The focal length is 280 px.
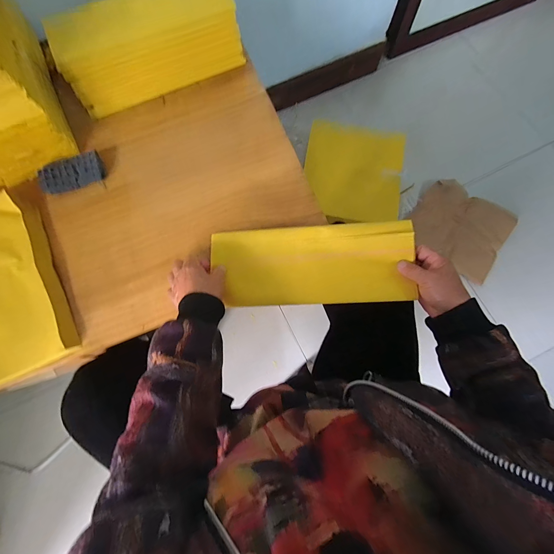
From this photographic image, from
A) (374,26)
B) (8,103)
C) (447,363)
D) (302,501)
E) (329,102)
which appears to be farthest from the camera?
(329,102)

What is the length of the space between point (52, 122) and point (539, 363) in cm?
266.7

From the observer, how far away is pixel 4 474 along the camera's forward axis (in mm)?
813

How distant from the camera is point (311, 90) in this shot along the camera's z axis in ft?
3.474

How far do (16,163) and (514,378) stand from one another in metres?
0.811

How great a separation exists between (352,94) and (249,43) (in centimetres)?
50.8

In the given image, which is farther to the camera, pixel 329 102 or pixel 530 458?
pixel 329 102

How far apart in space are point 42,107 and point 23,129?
51 millimetres

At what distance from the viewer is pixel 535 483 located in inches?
5.79

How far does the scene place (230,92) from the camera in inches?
21.37

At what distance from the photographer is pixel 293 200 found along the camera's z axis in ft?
1.616

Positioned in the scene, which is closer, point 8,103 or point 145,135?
point 8,103

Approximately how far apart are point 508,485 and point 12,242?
66.4 centimetres

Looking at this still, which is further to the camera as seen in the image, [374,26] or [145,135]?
[374,26]

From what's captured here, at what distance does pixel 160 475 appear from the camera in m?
0.244

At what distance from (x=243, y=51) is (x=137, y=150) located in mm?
284

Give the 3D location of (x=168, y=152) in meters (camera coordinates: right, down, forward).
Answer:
(-0.204, -0.234, 0.527)

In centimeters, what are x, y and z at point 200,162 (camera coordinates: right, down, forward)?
(-14.2, -21.4, 52.2)

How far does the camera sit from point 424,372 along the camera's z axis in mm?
495

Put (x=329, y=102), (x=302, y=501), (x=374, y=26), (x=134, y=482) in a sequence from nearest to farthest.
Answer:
(x=302, y=501), (x=134, y=482), (x=374, y=26), (x=329, y=102)

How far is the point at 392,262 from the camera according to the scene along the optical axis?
0.427m

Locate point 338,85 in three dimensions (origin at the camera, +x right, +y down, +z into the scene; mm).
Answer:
(233, -730, 1067)

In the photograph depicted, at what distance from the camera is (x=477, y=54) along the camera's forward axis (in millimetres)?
1243
